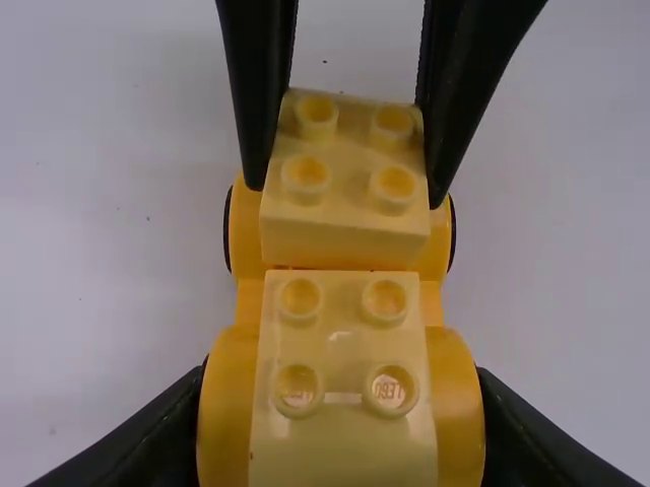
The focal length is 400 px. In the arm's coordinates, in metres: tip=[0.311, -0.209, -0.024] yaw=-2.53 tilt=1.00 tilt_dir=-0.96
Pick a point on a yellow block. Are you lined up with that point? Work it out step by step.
Yellow block: at (343, 207)
Going straight down, the gripper lands at: (335, 391)
Gap right in the picture ~ 0.001 m
Gap up in the picture ~ 0.028 m
Picture right, in the arm's axes = (cos(yaw), sin(yaw)) = (cos(-2.53), sin(-2.53)) = (-0.819, -0.574)
Picture up, in the arm's axes = (-sin(yaw), cos(yaw)) = (0.574, -0.819)
Move = gap right * picture right + gap up * picture up = 0.001 * (-0.819, -0.574) + 0.028 * (0.574, -0.819) = (0.015, -0.024) m
Goal = tip + move = (0.311, -0.209) + (0.015, -0.024) = (0.326, -0.233) m
Length of the move = sqrt(0.015**2 + (-0.024)**2) = 0.028 m
Lined up (within 0.02 m)? 0.028 >= 0.02, so no
